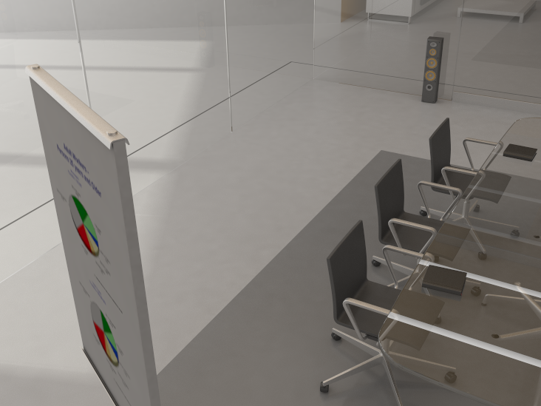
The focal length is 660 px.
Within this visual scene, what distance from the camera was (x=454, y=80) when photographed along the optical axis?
7209 mm

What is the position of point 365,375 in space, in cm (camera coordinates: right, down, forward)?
(52, 95, 367)

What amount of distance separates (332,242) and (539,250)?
169cm

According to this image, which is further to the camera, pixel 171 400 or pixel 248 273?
pixel 248 273

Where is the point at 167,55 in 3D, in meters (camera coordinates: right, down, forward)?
(-0.87, -1.25, 5.50)

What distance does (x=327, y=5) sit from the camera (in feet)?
24.8

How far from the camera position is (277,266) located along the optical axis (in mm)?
4591

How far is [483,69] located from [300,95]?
79.0 inches

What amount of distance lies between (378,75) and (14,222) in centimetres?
467

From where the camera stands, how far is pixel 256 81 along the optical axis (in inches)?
272

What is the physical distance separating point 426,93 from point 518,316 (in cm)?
464

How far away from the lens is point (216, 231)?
5.02 metres

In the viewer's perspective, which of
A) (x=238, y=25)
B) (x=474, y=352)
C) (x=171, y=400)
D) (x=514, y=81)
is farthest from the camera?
(x=514, y=81)

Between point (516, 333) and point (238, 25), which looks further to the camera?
point (238, 25)

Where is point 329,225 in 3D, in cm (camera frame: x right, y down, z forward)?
(45, 17, 506)

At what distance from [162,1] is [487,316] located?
365cm

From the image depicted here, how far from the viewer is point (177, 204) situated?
5402 mm

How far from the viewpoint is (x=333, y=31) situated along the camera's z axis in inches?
302

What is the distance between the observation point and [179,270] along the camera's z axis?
4.58 meters

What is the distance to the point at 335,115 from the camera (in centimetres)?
703

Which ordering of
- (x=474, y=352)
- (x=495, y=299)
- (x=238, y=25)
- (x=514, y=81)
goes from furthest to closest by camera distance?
(x=514, y=81)
(x=238, y=25)
(x=495, y=299)
(x=474, y=352)

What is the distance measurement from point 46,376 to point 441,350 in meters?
2.21

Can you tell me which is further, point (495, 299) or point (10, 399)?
point (10, 399)
